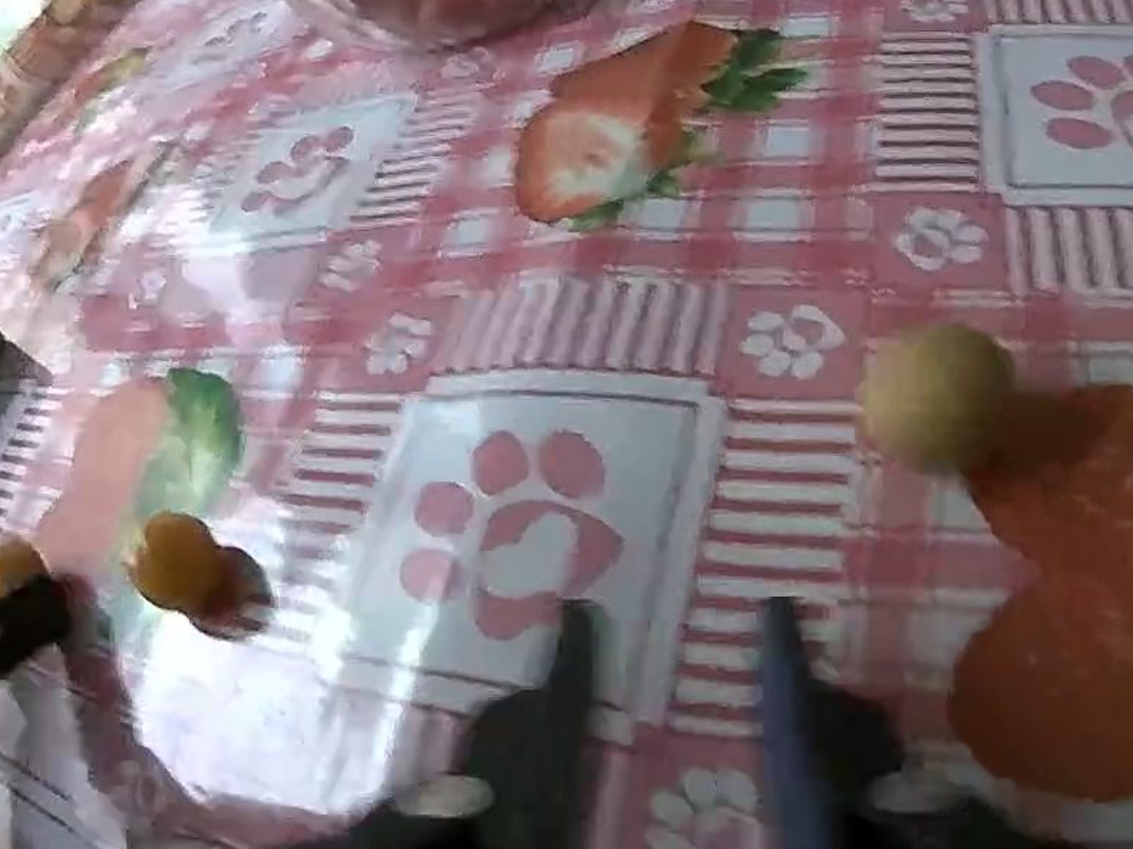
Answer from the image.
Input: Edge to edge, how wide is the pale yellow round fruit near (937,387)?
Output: Looks like 26 mm.
